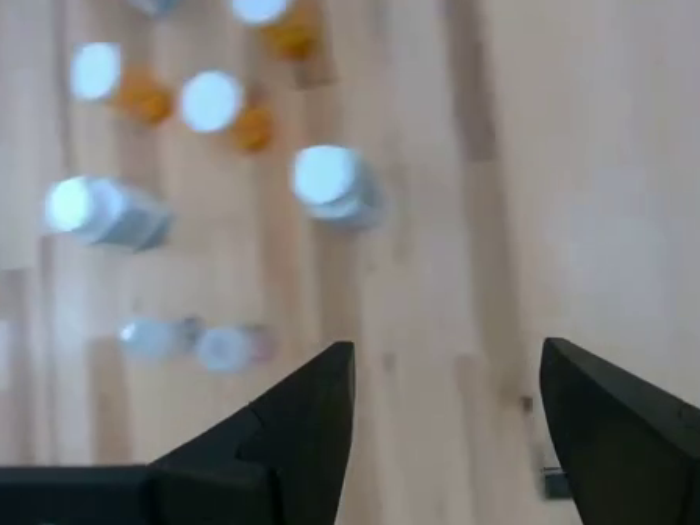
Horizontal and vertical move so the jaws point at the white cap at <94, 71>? Left: 0.242 m / up: 0.069 m
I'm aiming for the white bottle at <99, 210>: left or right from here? Left
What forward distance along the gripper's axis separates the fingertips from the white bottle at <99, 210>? About 0.264 m
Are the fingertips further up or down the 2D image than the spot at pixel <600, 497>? Up
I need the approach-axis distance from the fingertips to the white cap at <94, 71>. About 0.320 m
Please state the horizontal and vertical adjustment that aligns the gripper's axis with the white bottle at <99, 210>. Left: 0.227 m / down: 0.026 m
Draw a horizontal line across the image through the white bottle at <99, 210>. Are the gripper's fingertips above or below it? Below
